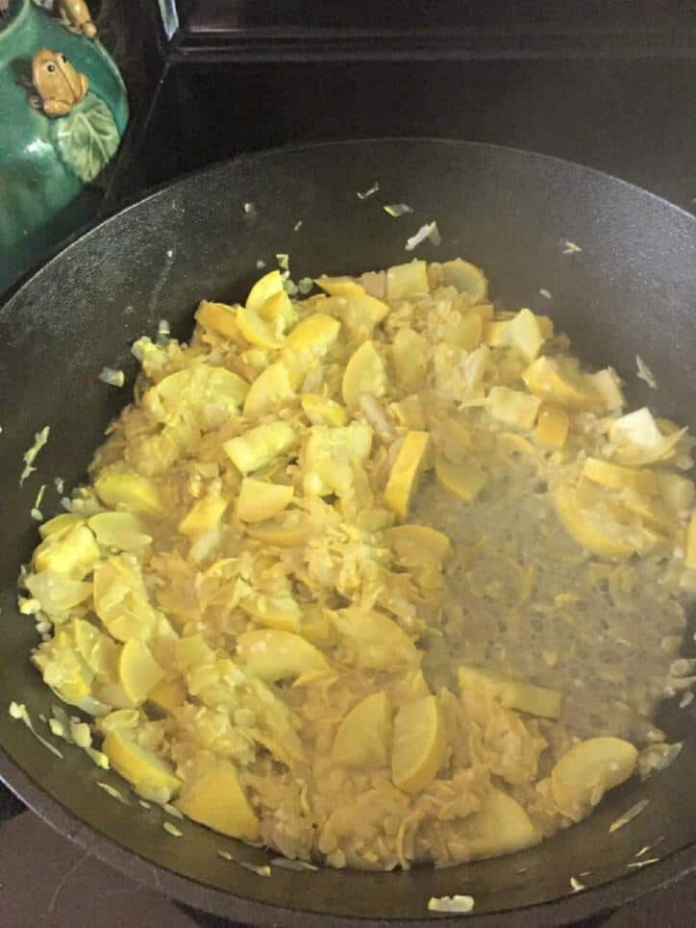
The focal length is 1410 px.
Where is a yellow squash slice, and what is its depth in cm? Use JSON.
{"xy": [417, 744], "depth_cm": 57.6}
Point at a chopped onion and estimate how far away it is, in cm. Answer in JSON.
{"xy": [34, 453], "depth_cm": 64.4}
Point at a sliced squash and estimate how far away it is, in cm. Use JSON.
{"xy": [511, 691], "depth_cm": 59.5}
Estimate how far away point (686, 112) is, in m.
0.697
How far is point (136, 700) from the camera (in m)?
0.598
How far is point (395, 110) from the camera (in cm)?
71.1
